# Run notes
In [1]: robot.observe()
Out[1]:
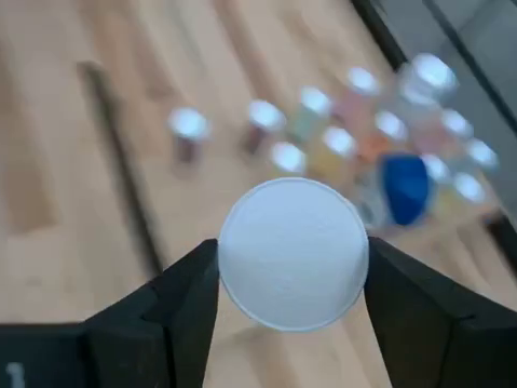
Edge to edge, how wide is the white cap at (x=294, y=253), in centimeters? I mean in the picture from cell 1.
4.2

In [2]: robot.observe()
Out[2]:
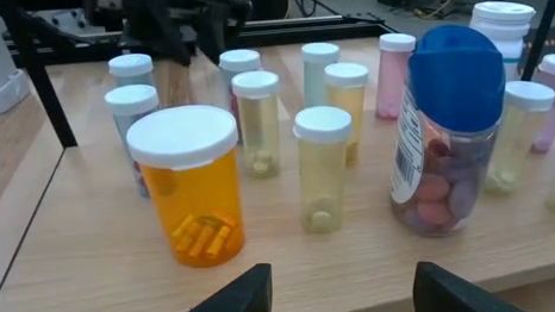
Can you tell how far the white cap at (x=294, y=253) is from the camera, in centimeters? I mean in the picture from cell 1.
10.0

